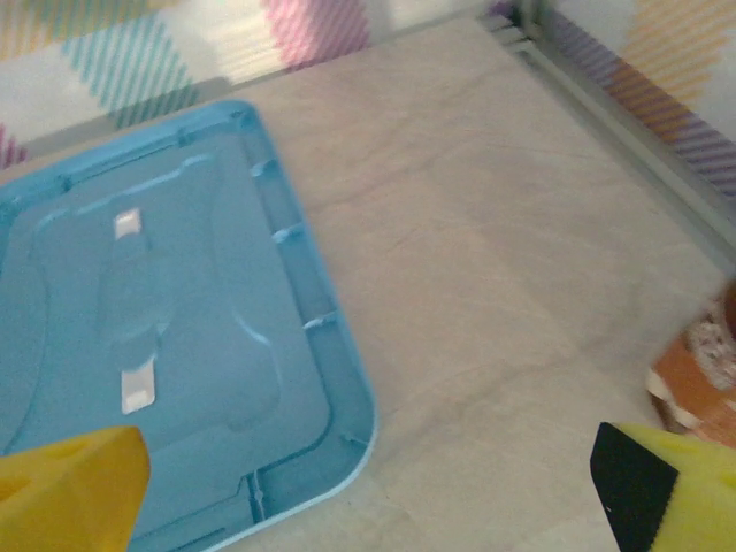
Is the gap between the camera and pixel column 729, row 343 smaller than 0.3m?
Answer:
yes
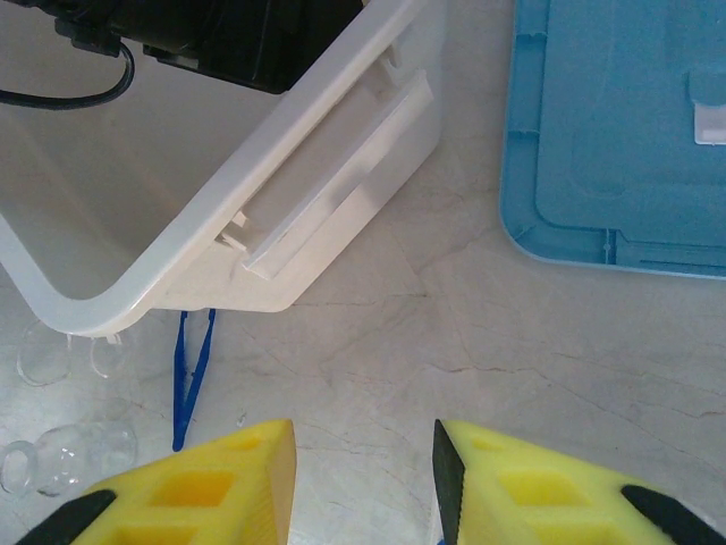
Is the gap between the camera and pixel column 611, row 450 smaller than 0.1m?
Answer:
no
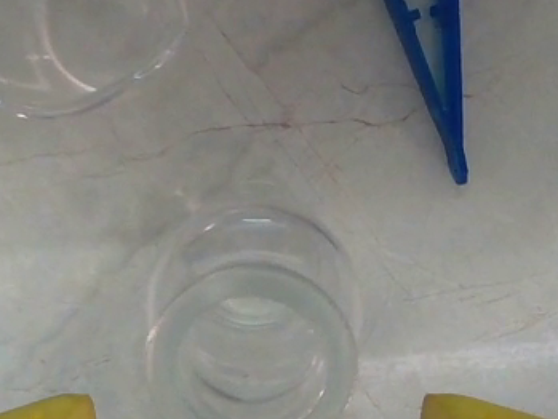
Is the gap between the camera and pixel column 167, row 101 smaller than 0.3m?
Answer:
yes
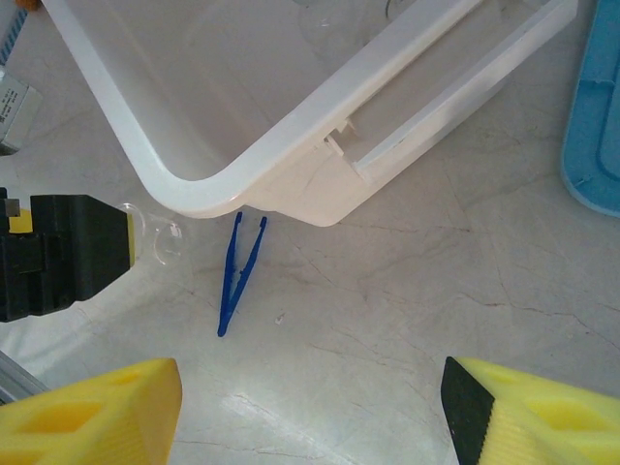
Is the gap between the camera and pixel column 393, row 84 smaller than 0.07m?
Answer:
no
